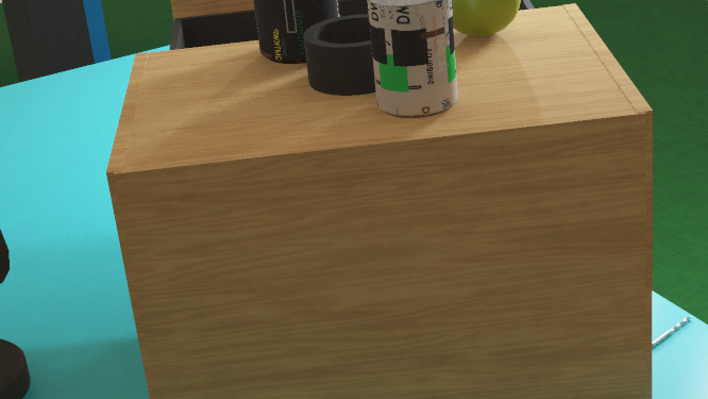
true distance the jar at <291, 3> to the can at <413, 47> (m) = 0.21
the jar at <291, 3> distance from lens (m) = 1.35
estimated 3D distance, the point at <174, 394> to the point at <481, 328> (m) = 0.29
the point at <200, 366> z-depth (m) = 1.26
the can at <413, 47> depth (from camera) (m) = 1.19
